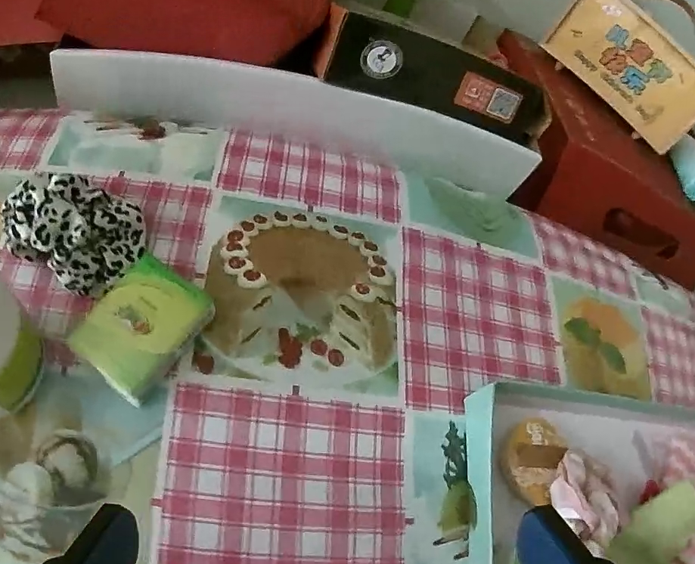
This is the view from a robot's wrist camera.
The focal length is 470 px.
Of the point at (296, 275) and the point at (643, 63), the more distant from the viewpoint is the point at (643, 63).
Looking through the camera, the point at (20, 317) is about 0.156 metres away.
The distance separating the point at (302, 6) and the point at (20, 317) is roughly 0.272 metres.
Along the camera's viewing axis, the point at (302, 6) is 0.293 metres out.
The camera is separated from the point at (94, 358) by 0.188 metres.
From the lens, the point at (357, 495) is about 0.214 metres away.
